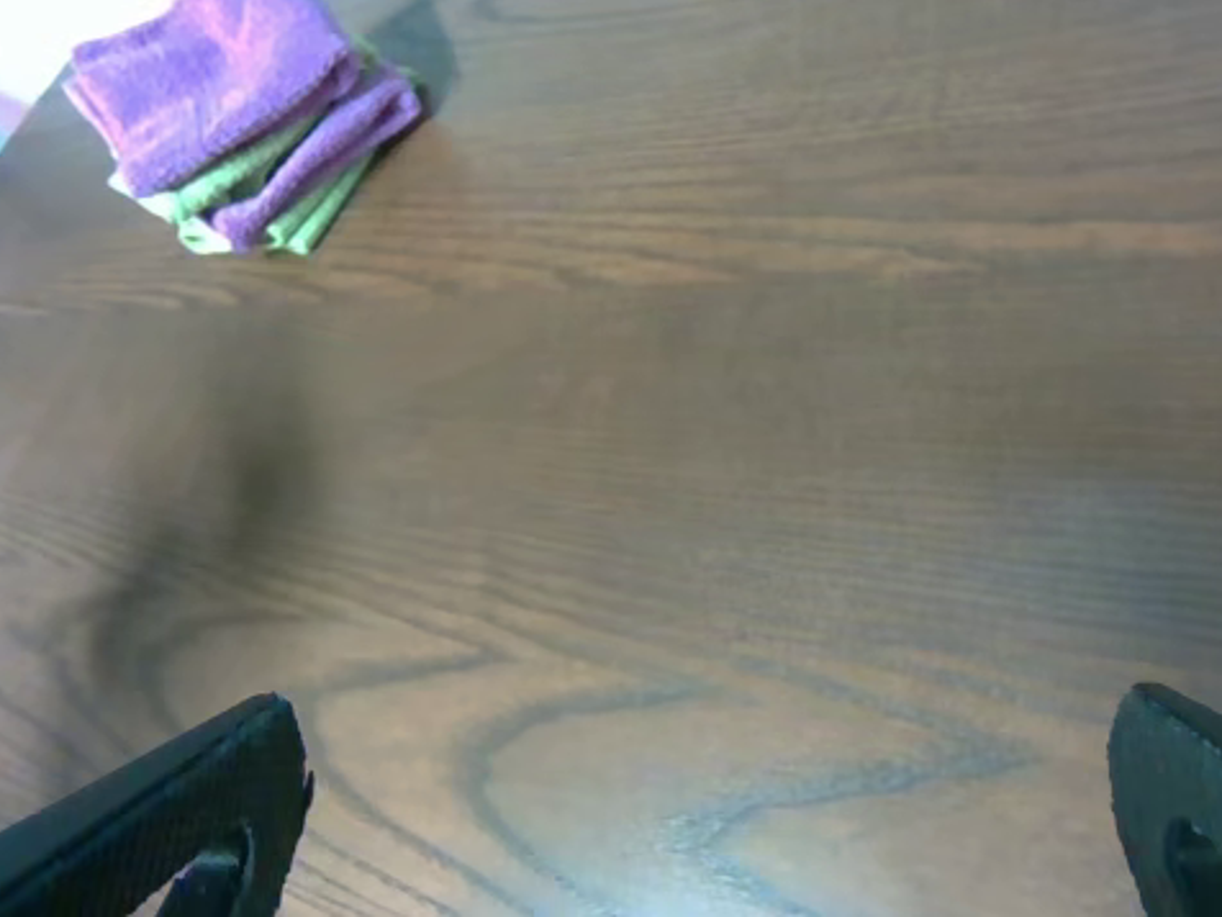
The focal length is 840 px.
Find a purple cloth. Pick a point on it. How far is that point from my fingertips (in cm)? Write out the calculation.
Where the fingertips would meet: pixel (689, 757), depth ≈ 9.5 cm
Purple cloth: pixel (381, 109), depth ≈ 51.0 cm
Ahead = object depth − fingertip depth = 51.0 − 9.5 = 41.5 cm
Right of the fingertips ≈ -19.0 cm
Down from the fingertips ≈ -24.5 cm
Distance = √(ahead² + right² + down²) = √(41.5² + (-19.0)² + (-24.5)²) = 51.8 cm
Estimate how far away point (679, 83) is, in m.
0.449
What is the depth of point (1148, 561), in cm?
25.6
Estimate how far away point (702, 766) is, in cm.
28.2
